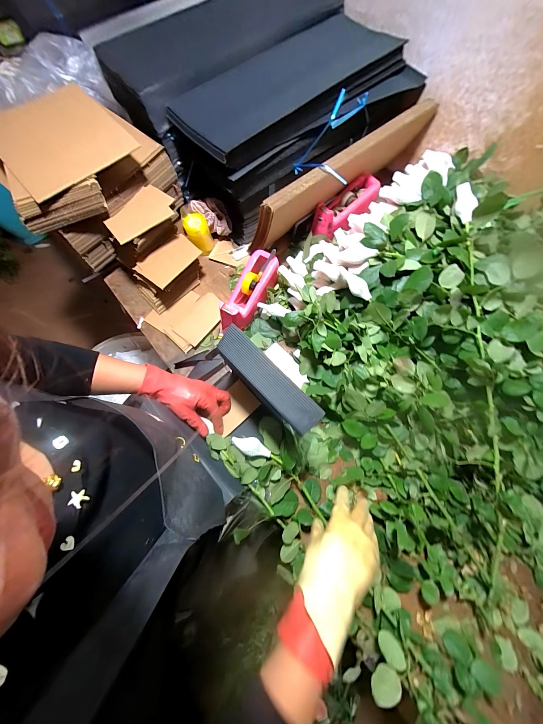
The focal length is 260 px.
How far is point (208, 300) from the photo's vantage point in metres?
0.69

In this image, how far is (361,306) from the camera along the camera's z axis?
0.56 meters

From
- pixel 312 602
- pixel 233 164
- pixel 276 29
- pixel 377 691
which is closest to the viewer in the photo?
pixel 312 602

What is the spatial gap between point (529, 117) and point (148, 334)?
985 mm

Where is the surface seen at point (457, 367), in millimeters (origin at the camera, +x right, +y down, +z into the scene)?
(362, 11, 504)

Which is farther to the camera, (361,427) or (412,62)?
(412,62)

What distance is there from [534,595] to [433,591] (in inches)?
8.59

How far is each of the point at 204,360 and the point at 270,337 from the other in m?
0.17

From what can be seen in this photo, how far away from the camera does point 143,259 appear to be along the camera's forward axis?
66.7 cm

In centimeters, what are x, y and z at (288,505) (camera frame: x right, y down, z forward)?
(3.5, 29.1, 52.3)

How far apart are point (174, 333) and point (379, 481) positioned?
58.4 centimetres

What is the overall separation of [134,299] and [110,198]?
0.24 meters

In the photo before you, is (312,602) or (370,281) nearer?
(312,602)

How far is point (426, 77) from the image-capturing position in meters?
0.63

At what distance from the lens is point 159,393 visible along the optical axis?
1.617 ft

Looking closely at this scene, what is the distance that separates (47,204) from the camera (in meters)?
0.56

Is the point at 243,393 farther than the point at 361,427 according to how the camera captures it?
Yes

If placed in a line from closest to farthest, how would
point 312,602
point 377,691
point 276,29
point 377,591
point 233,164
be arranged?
point 312,602 → point 377,691 → point 377,591 → point 233,164 → point 276,29

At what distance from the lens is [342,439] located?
57.0 cm

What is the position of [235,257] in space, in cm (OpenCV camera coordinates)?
(-10.2, -29.9, 74.2)

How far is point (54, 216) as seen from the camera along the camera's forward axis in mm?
579

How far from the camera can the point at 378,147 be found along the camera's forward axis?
626 mm

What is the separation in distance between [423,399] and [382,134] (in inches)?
24.40
